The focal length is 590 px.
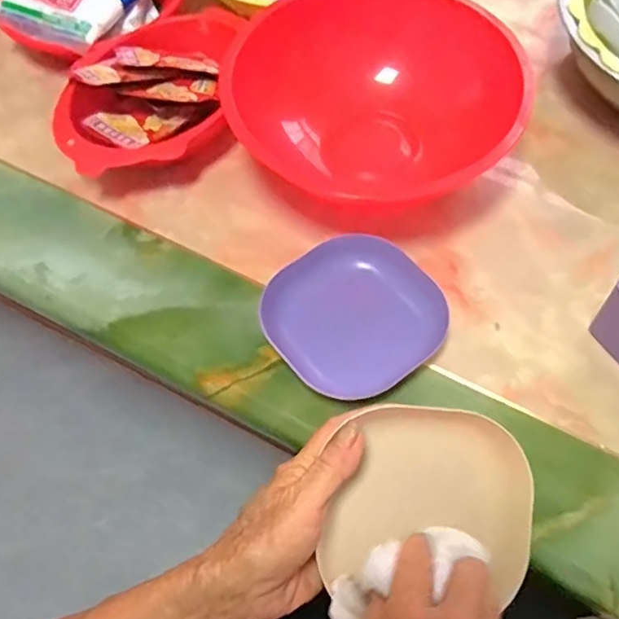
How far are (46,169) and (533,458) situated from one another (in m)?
0.49

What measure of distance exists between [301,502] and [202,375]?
0.18 m

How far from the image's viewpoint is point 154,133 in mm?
553

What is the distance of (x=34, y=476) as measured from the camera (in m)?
0.90

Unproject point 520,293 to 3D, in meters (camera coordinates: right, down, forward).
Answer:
(0.175, -0.011, 0.484)

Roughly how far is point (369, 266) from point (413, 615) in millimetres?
280

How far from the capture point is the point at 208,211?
0.54 m

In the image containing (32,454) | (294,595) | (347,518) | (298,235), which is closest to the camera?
(294,595)

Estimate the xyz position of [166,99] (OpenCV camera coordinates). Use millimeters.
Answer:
(-122, -177, 544)

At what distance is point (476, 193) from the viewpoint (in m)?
0.54

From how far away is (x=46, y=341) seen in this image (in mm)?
1071

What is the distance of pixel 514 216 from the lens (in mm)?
523

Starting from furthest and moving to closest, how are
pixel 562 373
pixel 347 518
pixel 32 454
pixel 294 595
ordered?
1. pixel 32 454
2. pixel 562 373
3. pixel 347 518
4. pixel 294 595

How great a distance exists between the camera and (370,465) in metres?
0.35

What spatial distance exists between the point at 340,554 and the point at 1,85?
0.58 metres

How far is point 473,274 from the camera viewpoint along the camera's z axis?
0.50 metres

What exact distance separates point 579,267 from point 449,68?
0.675 ft

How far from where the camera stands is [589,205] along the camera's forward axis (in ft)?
1.74

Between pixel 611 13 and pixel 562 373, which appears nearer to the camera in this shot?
pixel 562 373

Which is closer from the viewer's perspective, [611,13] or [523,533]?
[523,533]

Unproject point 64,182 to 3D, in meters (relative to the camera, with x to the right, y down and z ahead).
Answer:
(-0.222, -0.111, 0.566)

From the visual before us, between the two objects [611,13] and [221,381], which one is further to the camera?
[611,13]

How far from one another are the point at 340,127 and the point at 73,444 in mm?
642
